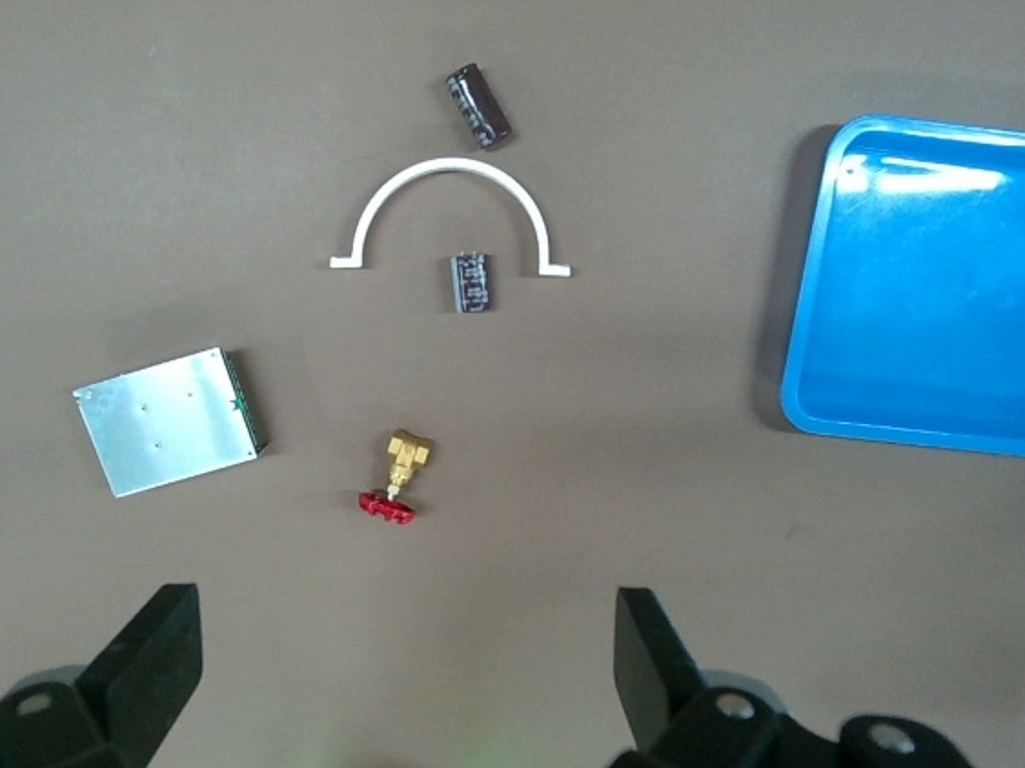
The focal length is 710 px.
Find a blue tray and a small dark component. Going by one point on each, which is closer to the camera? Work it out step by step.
Blue tray: at (909, 343), depth ≈ 62.0 cm
Small dark component: at (468, 88), depth ≈ 55.5 cm
Compare the depths: 55.5 < 62.0
Closer to the camera: small dark component
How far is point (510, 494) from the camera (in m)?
0.640
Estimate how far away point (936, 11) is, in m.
0.575
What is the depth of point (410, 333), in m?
0.615
